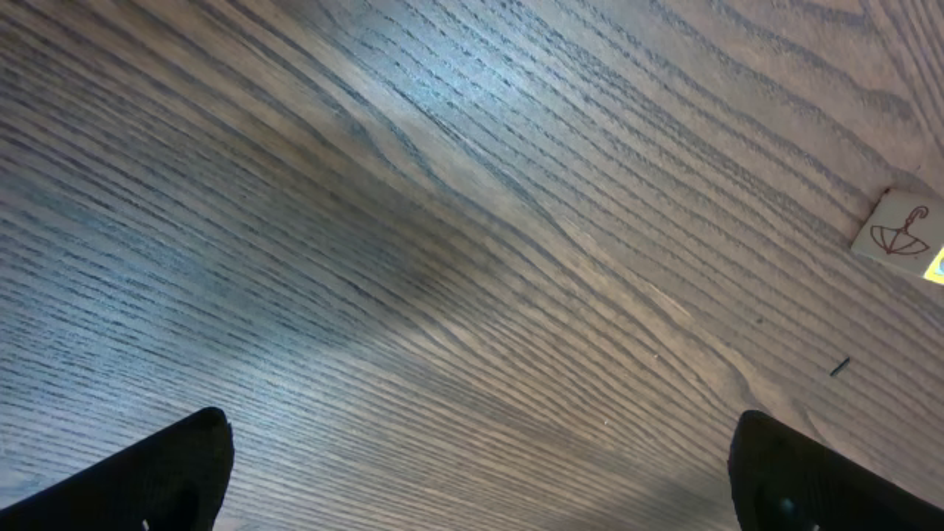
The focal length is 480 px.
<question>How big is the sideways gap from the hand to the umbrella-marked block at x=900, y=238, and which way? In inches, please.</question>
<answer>7.1 in right</answer>
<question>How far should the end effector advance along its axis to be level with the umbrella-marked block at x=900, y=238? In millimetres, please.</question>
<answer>114 mm</answer>
